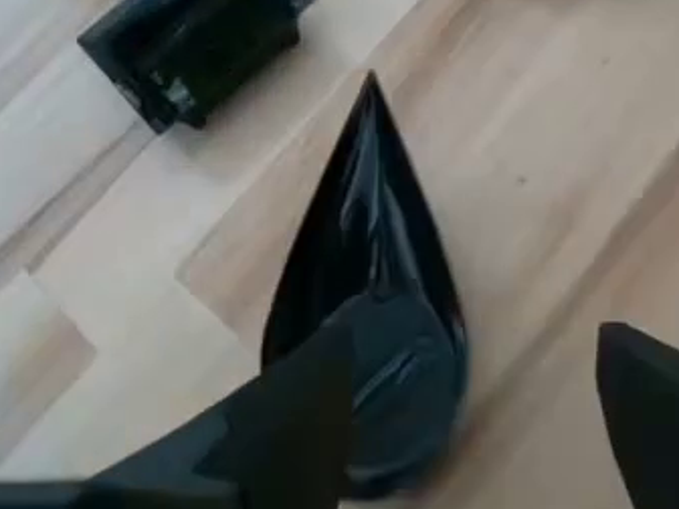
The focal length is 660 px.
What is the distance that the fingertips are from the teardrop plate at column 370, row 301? About 4.4 cm
